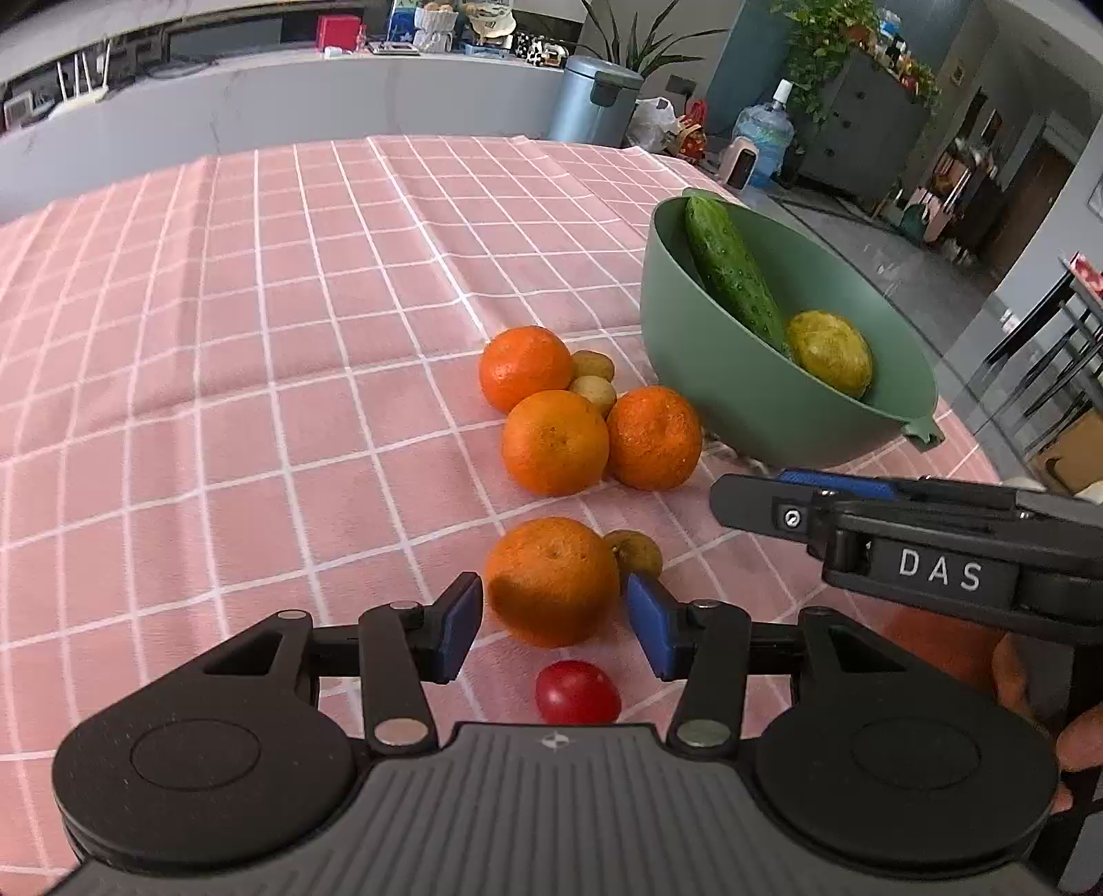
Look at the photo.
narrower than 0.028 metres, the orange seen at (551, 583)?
nope
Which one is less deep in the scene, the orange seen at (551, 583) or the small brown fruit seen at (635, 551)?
The orange, it seems.
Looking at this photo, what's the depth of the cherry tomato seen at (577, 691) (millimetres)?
It's 156 millimetres away.
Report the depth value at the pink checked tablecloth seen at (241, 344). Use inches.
Around 9.0 inches.
